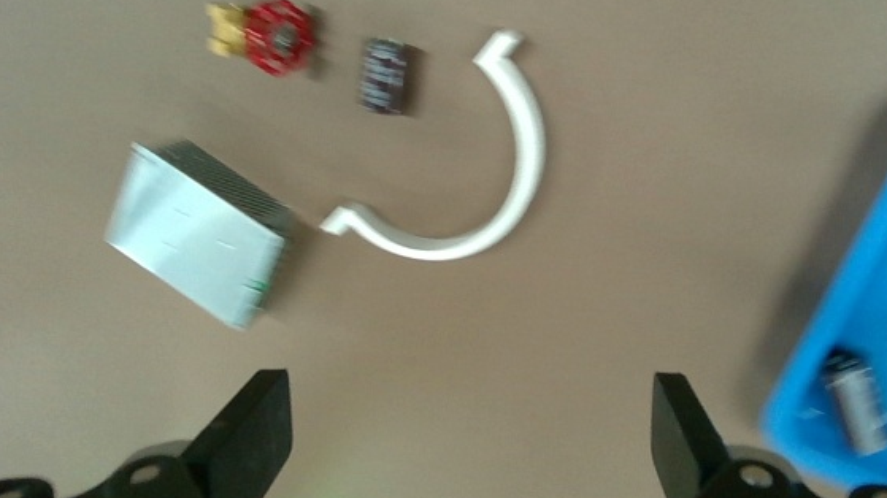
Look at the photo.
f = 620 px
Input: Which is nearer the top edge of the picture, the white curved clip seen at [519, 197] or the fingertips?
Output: The white curved clip seen at [519, 197] is nearer the top of the picture than the fingertips.
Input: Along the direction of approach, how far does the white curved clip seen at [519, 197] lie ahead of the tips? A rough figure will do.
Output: Looking down the gripper's axis, the fingertips are behind the white curved clip seen at [519, 197] by 25 cm.
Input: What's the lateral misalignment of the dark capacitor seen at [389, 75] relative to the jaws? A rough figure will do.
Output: The arm's lateral step to align the jaws with the dark capacitor seen at [389, 75] is 7 cm left.
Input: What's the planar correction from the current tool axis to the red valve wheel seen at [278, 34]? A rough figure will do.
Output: The planar move that aligns the end effector with the red valve wheel seen at [278, 34] is 14 cm left and 13 cm up.
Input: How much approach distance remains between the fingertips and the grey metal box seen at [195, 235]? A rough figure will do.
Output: Along the tool axis, the grey metal box seen at [195, 235] sits beyond the tool tip by 30 cm.
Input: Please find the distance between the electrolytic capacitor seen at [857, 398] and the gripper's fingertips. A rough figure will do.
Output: The distance from the fingertips to the electrolytic capacitor seen at [857, 398] is 32 cm.
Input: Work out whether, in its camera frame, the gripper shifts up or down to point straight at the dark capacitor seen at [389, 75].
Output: Judging by the wrist camera, the tool tip reaches alignment with the dark capacitor seen at [389, 75] by moving up.
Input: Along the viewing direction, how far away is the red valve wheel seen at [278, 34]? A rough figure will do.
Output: From the lens, the red valve wheel seen at [278, 34] is about 41 cm away.
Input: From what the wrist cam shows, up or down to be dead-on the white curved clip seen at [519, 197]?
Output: In the gripper's camera frame, the direction toward the white curved clip seen at [519, 197] is up.
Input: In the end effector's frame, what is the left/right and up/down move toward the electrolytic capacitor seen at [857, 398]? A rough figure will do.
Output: In the gripper frame, pointing the fingers straight at the electrolytic capacitor seen at [857, 398] calls for a shift of 23 cm right and 10 cm down.
